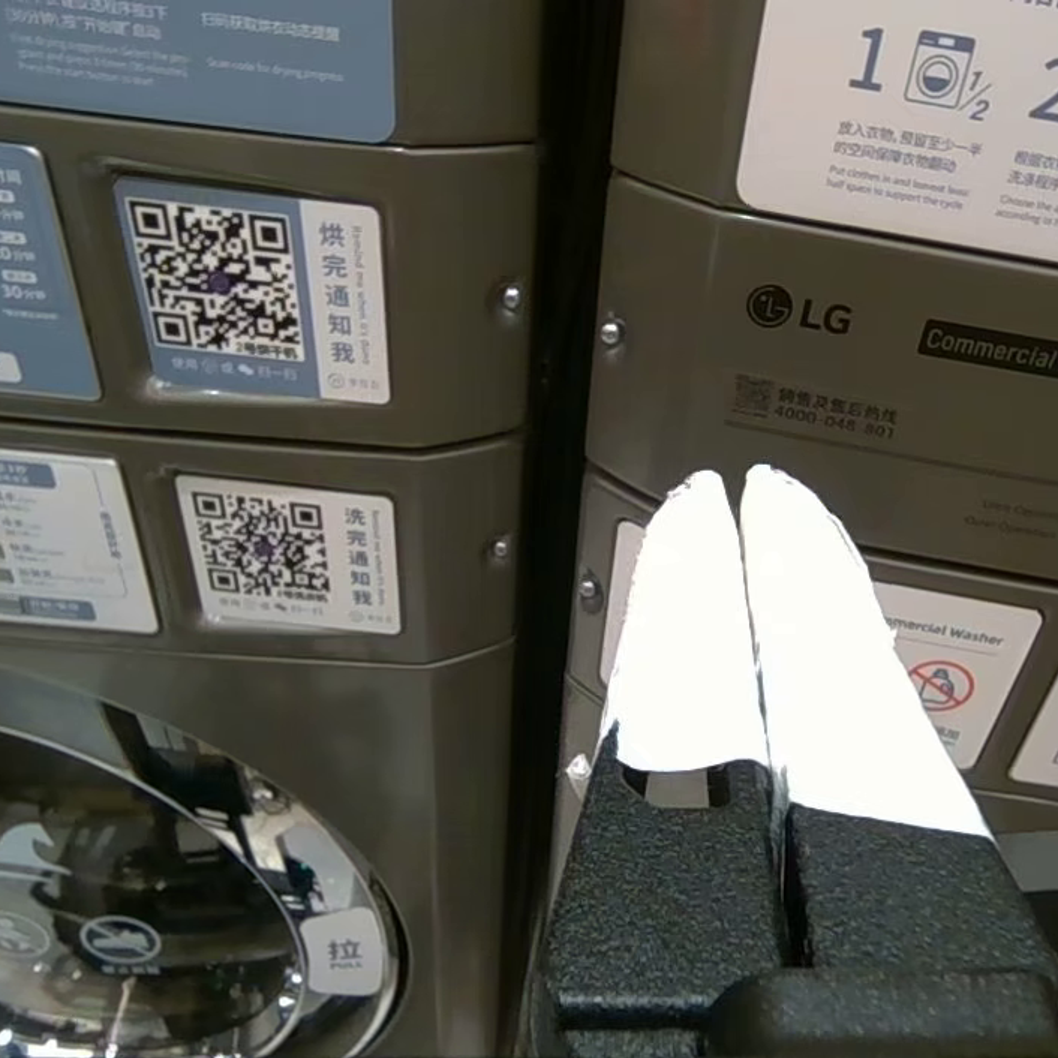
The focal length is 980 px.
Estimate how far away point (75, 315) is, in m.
0.387
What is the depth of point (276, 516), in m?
0.454
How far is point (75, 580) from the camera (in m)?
0.470
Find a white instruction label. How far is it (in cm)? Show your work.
Pixel: (288, 544)
Opposite edges: (187, 548), (394, 562)
Size in pixels = √((394 − 187)² + (562 − 548)²) = 207 px
True size ≈ 9.8 cm
Depth = focal length × true size ÷ size in pixels = 980 × 9.8 ÷ 207 = 46.4 cm
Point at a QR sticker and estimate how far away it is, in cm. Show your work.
Pixel: (215, 260)
Opposite edges: (138, 270), (297, 288)
Size in pixels = √((297 − 138)² + (288 − 270)²) = 160 px
True size ≈ 6.2 cm
Depth = focal length × true size ÷ size in pixels = 980 × 6.2 ÷ 160 = 38.0 cm
